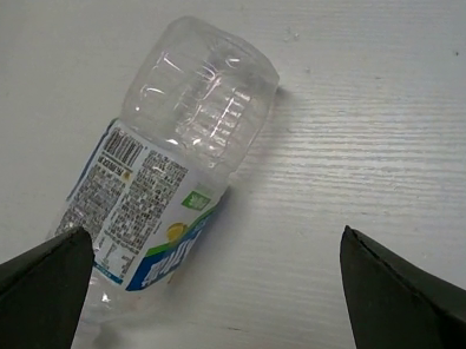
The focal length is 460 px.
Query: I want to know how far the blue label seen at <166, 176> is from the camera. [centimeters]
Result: About 22.4 cm.
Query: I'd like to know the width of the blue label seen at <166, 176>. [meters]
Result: Close to 0.069 m.
